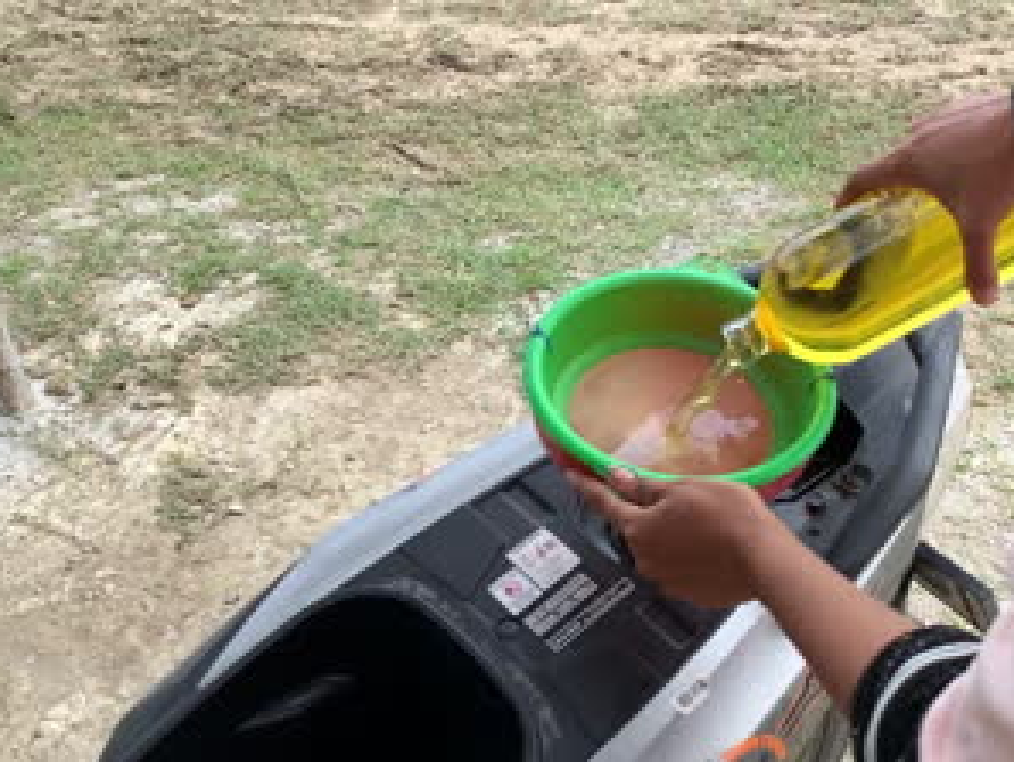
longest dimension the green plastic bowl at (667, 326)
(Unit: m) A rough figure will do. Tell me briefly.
0.2 m.
